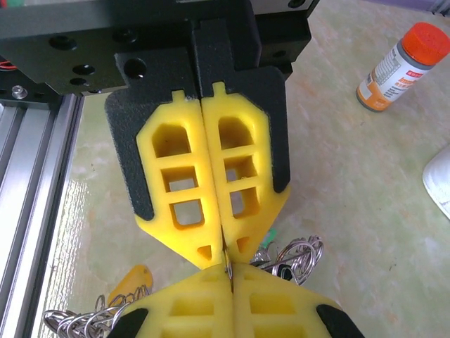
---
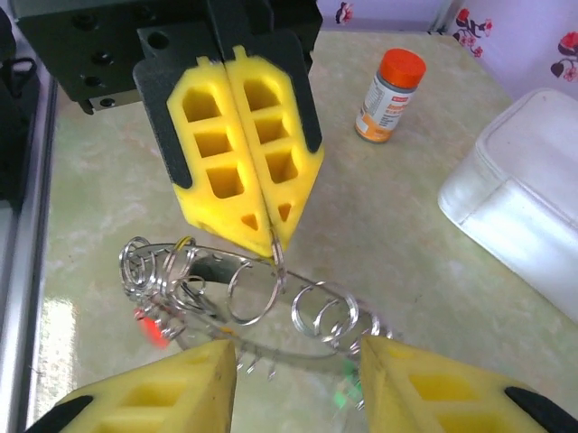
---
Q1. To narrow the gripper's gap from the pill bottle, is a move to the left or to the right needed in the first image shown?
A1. Right.

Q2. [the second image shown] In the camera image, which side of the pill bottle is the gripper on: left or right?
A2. Left.

